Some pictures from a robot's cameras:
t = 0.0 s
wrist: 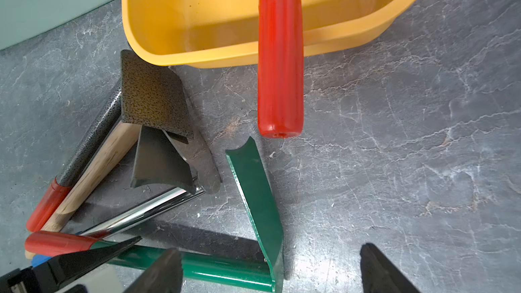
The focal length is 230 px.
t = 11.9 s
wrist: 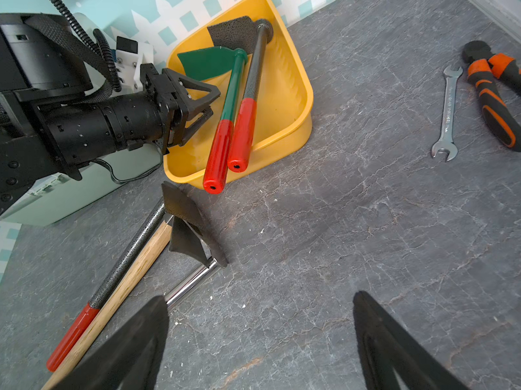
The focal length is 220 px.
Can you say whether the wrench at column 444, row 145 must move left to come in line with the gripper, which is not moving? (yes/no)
yes

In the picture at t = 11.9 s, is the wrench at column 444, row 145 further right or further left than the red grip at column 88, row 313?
right

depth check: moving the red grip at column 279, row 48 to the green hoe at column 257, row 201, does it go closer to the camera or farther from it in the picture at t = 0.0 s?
farther

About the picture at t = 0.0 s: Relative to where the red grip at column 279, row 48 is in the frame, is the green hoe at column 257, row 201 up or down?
down

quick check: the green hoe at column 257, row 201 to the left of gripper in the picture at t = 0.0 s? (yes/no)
yes

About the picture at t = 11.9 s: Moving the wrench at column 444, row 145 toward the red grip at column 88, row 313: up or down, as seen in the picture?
down

